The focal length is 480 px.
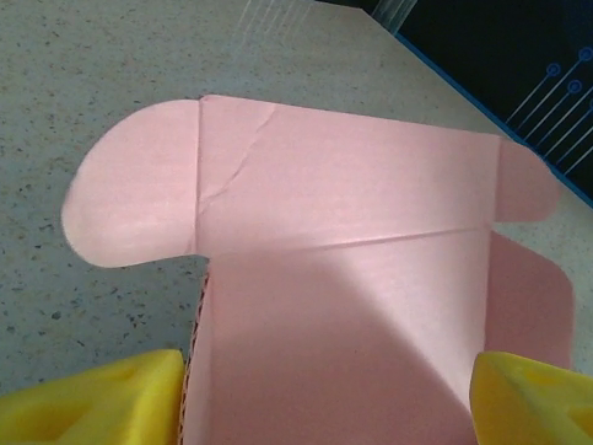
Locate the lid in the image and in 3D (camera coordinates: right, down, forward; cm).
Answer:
(346,182), at (1.5, -1.2, 14.5)

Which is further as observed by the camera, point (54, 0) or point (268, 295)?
point (54, 0)

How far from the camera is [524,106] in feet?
2.174

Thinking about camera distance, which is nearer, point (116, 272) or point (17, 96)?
point (116, 272)

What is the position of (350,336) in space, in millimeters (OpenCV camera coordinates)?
(18, 37, 156)

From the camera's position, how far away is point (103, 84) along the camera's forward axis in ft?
0.979

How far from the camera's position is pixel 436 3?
27.69 inches

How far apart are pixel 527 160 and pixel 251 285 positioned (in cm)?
14.7

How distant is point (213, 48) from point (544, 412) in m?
0.389

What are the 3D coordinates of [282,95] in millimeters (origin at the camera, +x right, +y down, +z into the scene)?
(-11, -107, 400)

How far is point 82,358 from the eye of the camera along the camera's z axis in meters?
0.183

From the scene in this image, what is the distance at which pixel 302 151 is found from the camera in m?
0.133

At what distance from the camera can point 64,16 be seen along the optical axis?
1.080 ft

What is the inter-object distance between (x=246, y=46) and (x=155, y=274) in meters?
0.281

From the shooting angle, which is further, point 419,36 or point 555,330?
point 419,36

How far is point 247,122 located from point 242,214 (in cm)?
2.3

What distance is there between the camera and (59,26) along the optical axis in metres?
0.319

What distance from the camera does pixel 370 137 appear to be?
15.1cm
